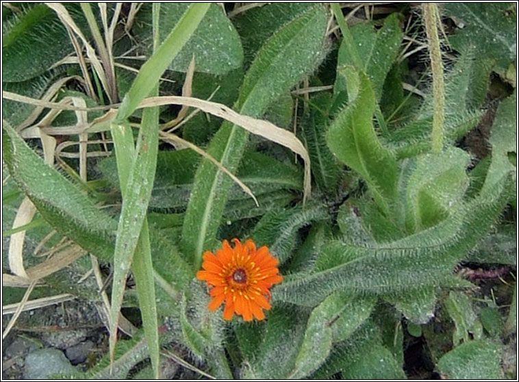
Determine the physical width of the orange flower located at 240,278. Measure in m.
0.023 metres.
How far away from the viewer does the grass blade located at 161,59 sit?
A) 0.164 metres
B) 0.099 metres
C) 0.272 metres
C
